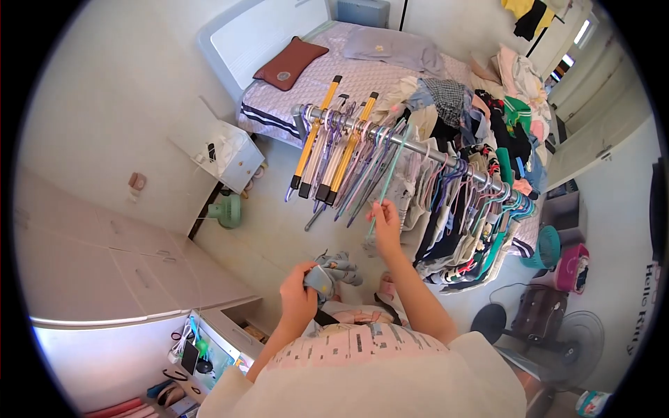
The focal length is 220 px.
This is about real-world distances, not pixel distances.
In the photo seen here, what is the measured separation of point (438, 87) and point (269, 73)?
932 millimetres

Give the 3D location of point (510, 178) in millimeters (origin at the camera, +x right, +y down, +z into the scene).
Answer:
(518, -98, 494)

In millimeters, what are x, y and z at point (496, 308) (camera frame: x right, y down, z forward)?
(1133, 707, 1122)

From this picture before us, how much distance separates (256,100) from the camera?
103.6cm

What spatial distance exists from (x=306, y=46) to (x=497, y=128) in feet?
4.032

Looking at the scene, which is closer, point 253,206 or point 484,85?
point 484,85

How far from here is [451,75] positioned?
1.041 m

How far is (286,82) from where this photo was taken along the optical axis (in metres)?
1.050

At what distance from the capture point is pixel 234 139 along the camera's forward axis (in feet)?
3.586

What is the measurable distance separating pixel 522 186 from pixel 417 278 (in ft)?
3.059

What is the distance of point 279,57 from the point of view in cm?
103.8

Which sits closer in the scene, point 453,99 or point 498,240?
point 498,240

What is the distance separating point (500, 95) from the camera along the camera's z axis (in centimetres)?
86.3

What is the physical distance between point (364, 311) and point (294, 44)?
58.53 inches

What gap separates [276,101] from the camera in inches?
40.48

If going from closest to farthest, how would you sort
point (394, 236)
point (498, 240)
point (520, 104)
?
1. point (394, 236)
2. point (498, 240)
3. point (520, 104)

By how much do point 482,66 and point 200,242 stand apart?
220.7 centimetres

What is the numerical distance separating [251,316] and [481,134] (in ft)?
5.340

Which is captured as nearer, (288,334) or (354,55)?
(288,334)

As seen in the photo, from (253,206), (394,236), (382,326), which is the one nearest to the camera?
(382,326)

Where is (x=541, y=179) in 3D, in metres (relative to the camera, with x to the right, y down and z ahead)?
(1.213, -0.190, 0.847)

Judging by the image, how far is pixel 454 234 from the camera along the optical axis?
0.546 metres

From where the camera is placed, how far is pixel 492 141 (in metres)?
0.809
